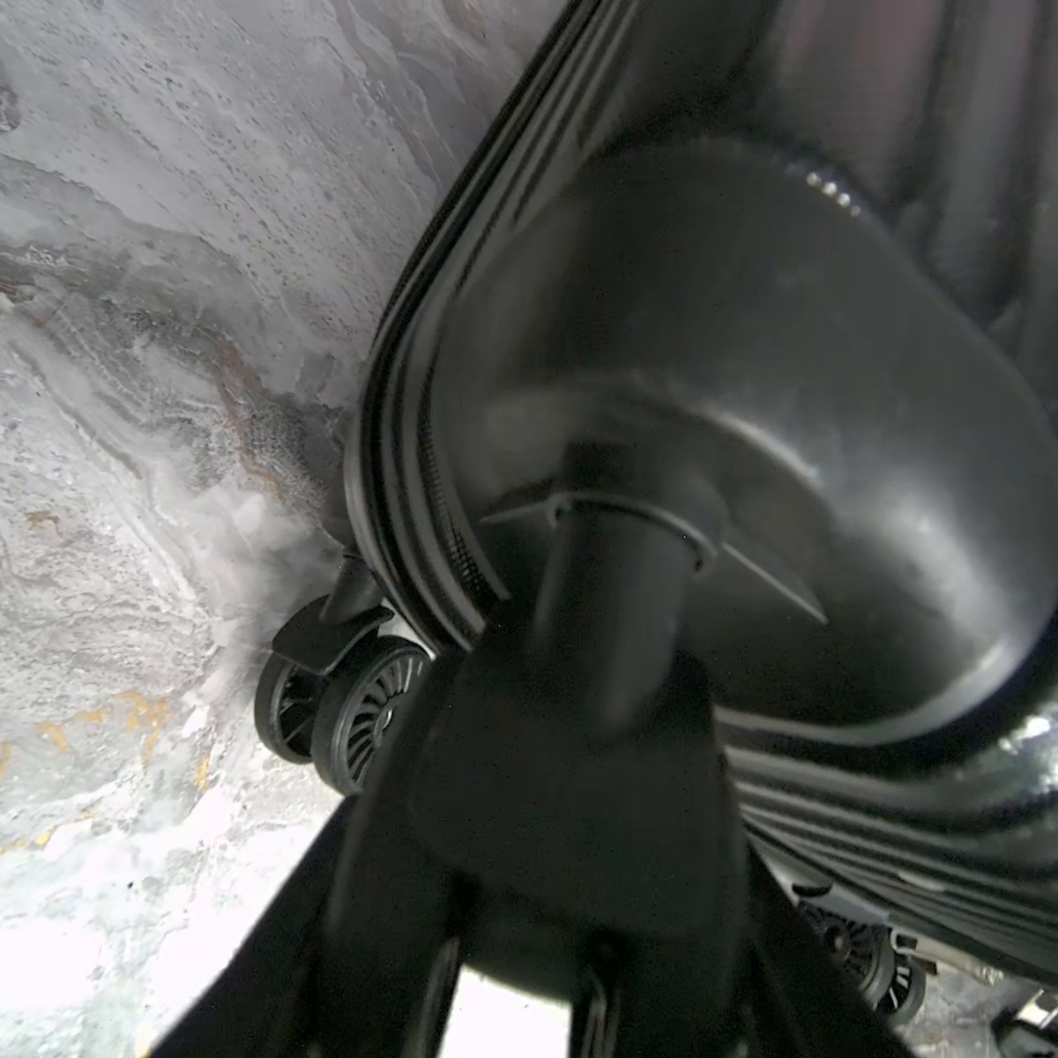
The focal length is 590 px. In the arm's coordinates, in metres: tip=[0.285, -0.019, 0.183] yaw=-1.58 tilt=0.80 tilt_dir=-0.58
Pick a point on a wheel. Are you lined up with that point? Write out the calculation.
Wheel: pixel (380, 670)
Going straight down, the gripper lands at: (356, 723)
Offset right in the image: about 0.008 m
Offset up in the image: about 0.017 m
Image right, in the arm's axes = (cos(yaw), sin(yaw)) = (cos(-1.58), sin(-1.58)) = (-0.009, -1.000)
Image up, in the arm's axes = (-sin(yaw), cos(yaw)) = (1.000, -0.009)
Move = offset right * image right + offset up * image up = 0.008 * (-0.009, -1.000) + 0.017 * (1.000, -0.009) = (0.017, -0.008) m
New position = tip + move = (0.285, -0.019) + (0.017, -0.008) = (0.302, -0.027) m
Length of the move = sqrt(0.017^2 + (-0.008)^2) = 0.019 m
Lined up (within 0.02 m)? 0.019 < 0.02, so yes
